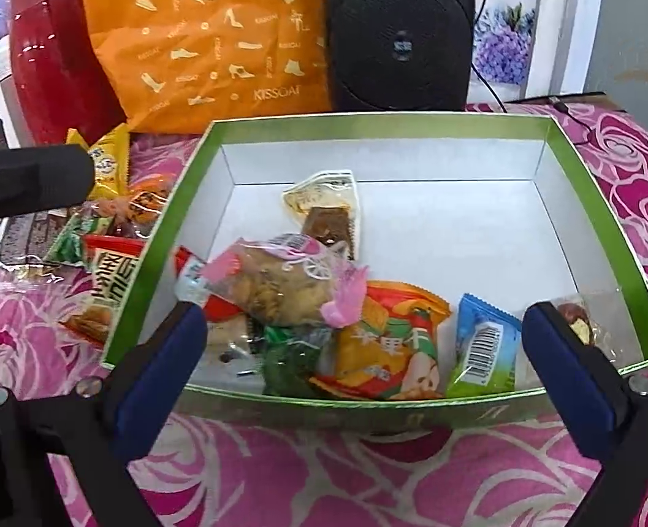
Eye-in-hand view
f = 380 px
[request] Depth-wise, which is further back, the point at [576, 153] or the point at [639, 20]?
[reply] the point at [639, 20]
[request] Let me know how far beyond the point at [609, 394] the point at [350, 329] sits along the viewing direction. Report lengths in inches.
[reply] approx. 5.7 inches
[request] From the point at [639, 20], how far is the point at [609, 394] in inches?
[reply] approx. 21.5 inches
[request] What is the depth value of the point at [595, 138] in inches?
[reply] approx. 12.8 inches
[request] 10 inches: is the point at [404, 383] farther than that from the camera? True or false?
[reply] false
